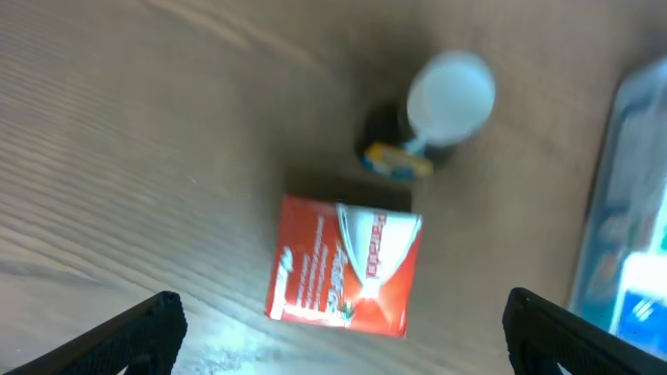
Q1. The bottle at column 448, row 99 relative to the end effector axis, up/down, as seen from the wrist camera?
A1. 0.046 metres up

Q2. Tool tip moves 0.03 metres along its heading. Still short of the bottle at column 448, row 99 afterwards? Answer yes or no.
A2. Yes

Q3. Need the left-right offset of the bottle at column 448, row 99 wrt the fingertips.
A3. 0.044 metres right

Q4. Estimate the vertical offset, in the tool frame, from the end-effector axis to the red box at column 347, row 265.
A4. 0.053 metres down

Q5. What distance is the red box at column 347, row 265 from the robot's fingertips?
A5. Approximately 0.100 metres

